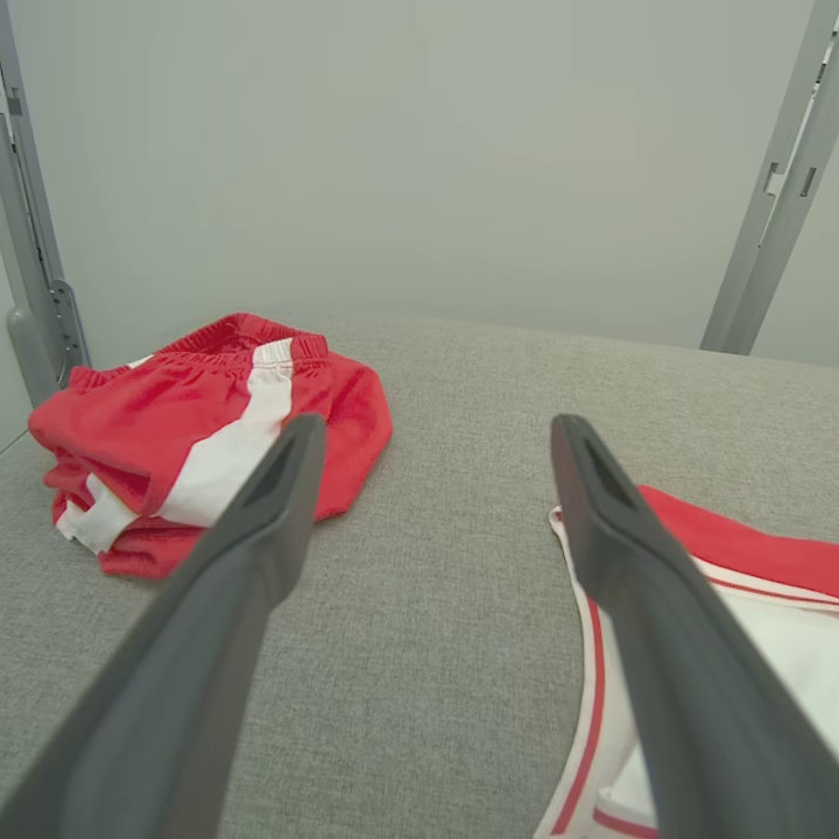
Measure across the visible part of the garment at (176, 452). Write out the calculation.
Actual size ~ 18.7 cm
Edge pixels: (56, 494), (380, 382)
Size in pixels = sqrt((380 - 56)**2 + (494 - 382)**2) = 343 px
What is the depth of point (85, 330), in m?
0.899
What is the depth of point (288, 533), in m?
0.083
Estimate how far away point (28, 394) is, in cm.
77.5
